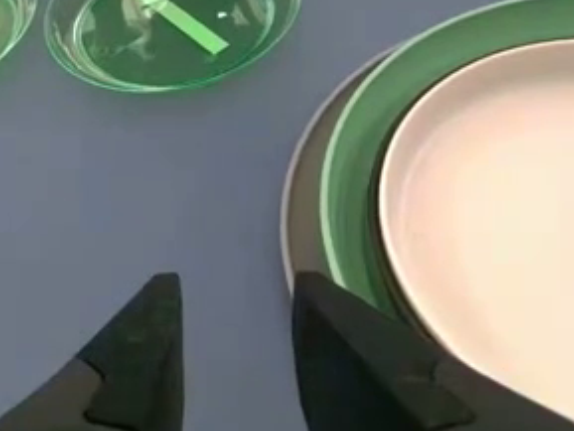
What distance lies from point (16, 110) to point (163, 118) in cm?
9.0

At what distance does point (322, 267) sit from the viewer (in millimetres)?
274

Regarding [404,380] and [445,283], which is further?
[445,283]

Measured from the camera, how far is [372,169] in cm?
29.0

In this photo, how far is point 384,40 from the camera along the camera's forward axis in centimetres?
38.7

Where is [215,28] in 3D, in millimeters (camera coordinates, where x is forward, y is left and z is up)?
(395, 45, 115)

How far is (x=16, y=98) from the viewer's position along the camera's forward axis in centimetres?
36.4

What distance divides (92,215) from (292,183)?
10.0 cm

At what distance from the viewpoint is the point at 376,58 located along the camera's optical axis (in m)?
0.374

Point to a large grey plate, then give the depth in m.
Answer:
(304, 191), 0.309 m

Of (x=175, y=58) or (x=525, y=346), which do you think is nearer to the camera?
(x=525, y=346)

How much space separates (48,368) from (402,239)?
157mm

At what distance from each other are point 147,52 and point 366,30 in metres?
0.130

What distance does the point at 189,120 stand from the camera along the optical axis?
0.352 metres

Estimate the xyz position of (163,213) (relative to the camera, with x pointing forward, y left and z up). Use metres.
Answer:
(0.314, 0.061, 0.001)

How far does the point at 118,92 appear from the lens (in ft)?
1.199

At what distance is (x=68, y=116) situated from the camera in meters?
0.355

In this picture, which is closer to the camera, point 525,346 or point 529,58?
point 525,346
